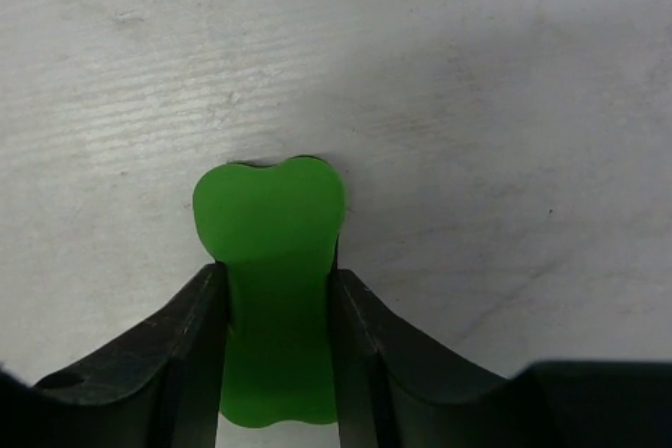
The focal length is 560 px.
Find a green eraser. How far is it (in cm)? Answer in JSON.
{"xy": [269, 221], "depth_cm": 14.1}
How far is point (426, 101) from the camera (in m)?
0.152
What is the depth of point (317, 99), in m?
0.154
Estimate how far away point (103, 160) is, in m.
0.161
